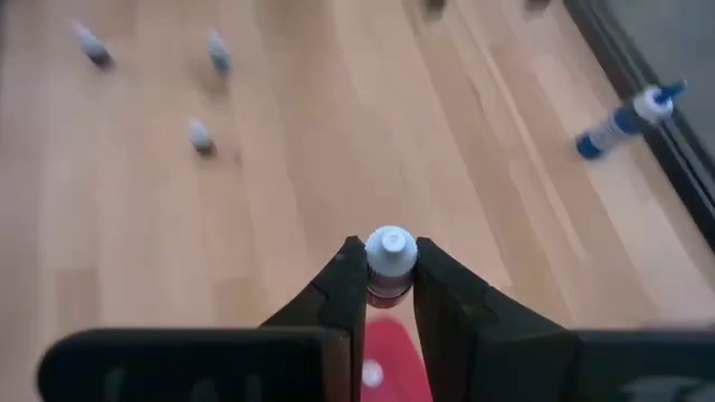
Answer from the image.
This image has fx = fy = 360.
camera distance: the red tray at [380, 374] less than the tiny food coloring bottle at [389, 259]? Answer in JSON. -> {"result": false}
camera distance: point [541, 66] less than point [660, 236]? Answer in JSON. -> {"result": false}
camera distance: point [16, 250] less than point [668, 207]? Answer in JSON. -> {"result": true}
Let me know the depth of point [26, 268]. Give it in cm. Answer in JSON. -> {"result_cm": 32.2}
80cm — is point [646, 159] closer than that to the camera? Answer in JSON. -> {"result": true}
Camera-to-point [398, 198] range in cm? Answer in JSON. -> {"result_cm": 38.1}
